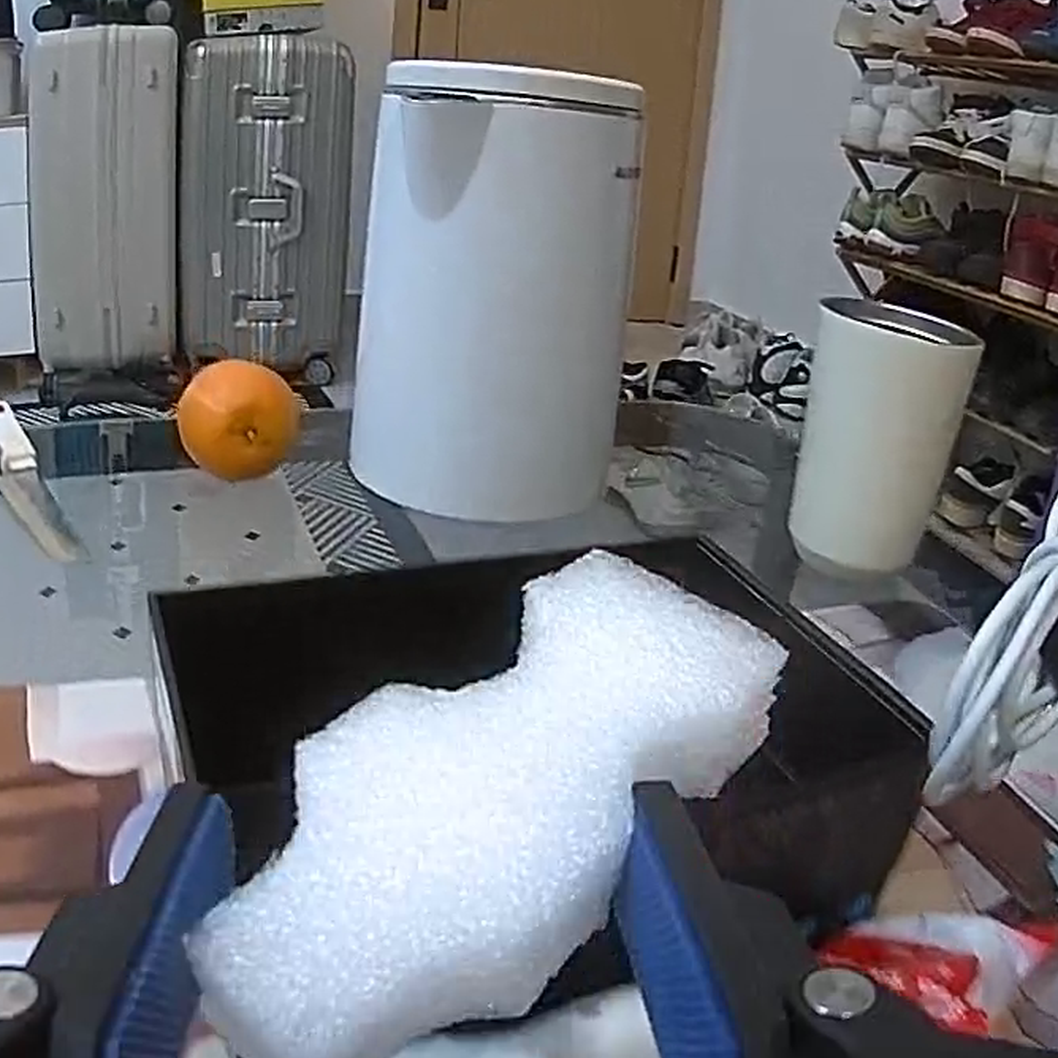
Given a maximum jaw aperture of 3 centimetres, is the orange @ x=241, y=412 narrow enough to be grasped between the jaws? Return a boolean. False
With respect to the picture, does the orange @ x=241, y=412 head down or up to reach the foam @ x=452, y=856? down
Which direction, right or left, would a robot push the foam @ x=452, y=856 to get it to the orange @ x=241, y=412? left
